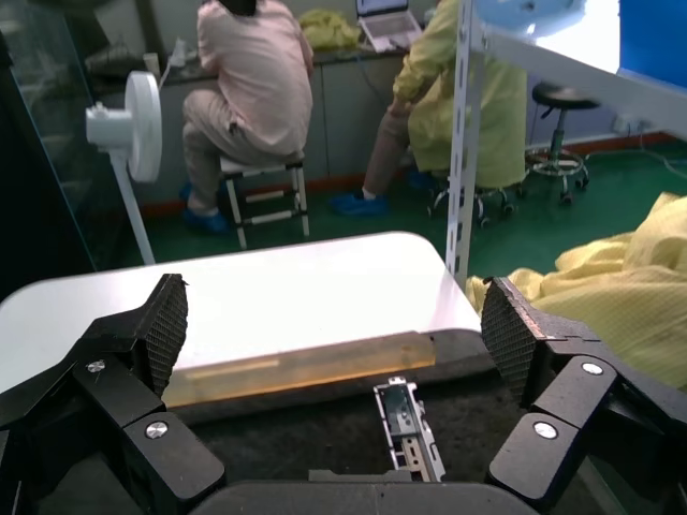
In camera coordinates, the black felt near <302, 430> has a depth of 38.1 cm.
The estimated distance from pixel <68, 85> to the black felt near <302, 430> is 199.4 cm.
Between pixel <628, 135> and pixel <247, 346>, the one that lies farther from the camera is pixel <628, 135>.
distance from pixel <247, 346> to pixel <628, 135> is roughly 314.7 cm
